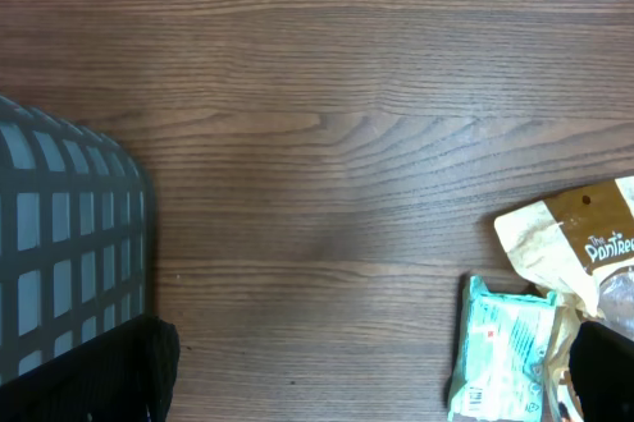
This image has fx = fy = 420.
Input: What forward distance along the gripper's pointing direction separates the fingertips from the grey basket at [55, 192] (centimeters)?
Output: about 10.6 cm
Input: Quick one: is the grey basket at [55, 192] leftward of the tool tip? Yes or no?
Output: yes
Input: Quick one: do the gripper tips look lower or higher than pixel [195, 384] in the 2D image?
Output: higher
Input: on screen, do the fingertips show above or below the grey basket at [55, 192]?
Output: below
